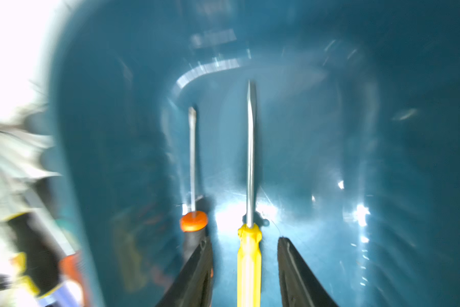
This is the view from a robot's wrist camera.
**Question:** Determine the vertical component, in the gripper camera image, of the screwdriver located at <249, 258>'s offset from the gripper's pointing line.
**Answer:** Down: 3.1 cm.

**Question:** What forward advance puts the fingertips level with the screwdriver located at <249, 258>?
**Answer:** 1.5 cm.

